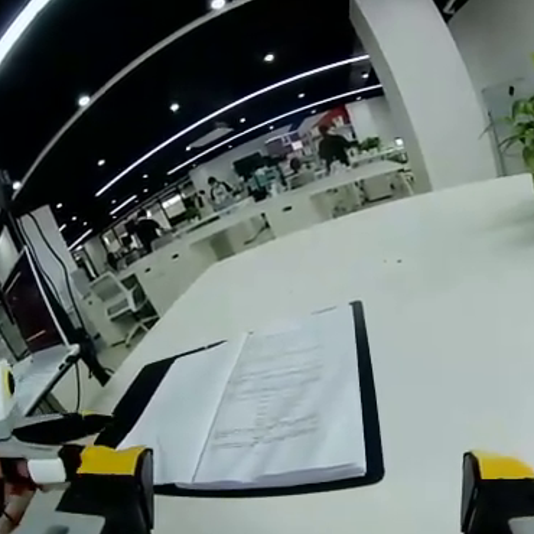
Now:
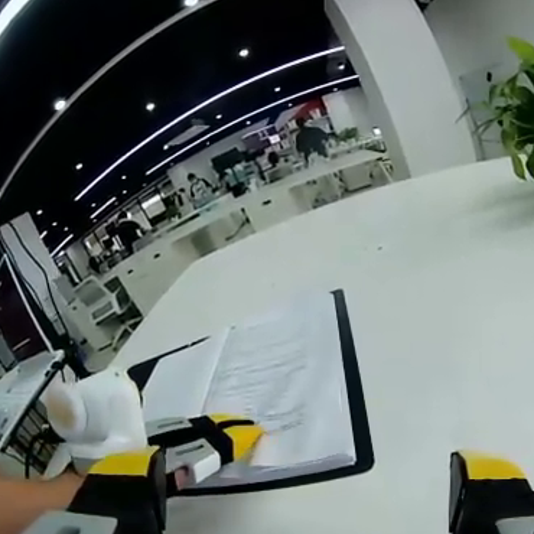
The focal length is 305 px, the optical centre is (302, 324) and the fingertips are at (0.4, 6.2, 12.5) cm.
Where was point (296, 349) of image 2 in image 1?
[313, 358]
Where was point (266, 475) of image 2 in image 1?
[275, 481]
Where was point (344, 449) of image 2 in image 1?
[355, 460]
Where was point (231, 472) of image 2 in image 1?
[241, 476]
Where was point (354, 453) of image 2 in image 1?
[365, 465]
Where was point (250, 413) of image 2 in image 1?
[263, 418]
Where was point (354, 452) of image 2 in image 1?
[365, 463]
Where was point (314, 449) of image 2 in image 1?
[325, 458]
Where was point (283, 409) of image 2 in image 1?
[297, 415]
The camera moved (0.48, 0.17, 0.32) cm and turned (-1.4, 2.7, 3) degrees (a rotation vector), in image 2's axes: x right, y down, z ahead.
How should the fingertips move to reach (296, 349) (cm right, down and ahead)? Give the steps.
In image 1: (313, 358)
Lens distortion: small
Without the rotation = (313, 358) rotated by (1.4, -2.7, -3) degrees = (300, 350)
Parallax in x = 300 - 296 = 4 px, too small to triangulate
Depth ≈ 39.3 cm
Right of the camera = (x - centre x) · depth / focal length = (296 - 302) · 39.3 / 305 = -0.8 cm
Down from the camera = (y - centre y) · depth / focal length = (349 - 324) · 39.3 / 305 = 3.2 cm
From the fingertips = (right, down, depth) - fingertips = (-0.8, 3.2, 39.3) - (0.4, 6.2, 12.5) = (-1.2, -3.0, 26.8) cm
Would closing now pinch that exact spot? no
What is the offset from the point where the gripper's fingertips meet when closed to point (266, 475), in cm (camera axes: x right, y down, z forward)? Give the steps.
In image 1: (275, 481)
Lens distortion: too large to triangulate
Depth ≈ 25.3 cm
Right of the camera ≈ -3.3 cm
Down from the camera ≈ 13.8 cm
From the fingertips = (right, down, depth) - fingertips = (-3.3, 13.8, 25.3) - (0.4, 6.2, 12.5) = (-3.7, 7.6, 12.8) cm
Would closing now pinch that exact spot? no
